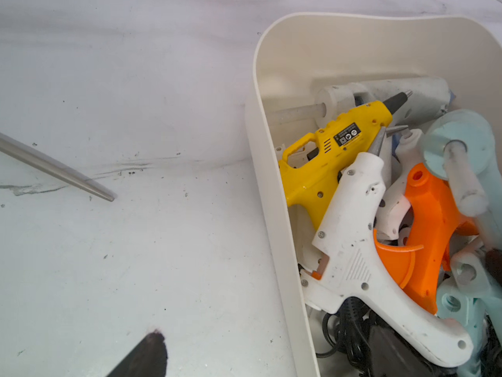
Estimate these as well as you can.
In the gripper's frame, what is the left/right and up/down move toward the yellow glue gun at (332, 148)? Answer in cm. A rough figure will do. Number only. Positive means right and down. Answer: (5, -3)
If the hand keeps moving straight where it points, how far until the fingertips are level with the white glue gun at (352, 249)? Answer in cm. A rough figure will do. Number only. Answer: 7
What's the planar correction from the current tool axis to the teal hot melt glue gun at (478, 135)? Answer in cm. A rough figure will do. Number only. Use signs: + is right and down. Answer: (14, -4)
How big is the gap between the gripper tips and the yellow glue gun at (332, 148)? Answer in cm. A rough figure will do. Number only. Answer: 14
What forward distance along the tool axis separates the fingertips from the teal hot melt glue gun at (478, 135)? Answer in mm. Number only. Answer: 101
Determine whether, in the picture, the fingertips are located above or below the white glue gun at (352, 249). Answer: below
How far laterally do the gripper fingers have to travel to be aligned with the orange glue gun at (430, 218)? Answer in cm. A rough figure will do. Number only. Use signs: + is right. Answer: 12
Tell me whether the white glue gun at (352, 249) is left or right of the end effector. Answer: right
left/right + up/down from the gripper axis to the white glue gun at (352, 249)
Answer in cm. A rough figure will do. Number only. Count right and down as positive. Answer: (6, 2)
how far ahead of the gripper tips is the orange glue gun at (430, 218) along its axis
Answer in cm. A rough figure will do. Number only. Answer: 10
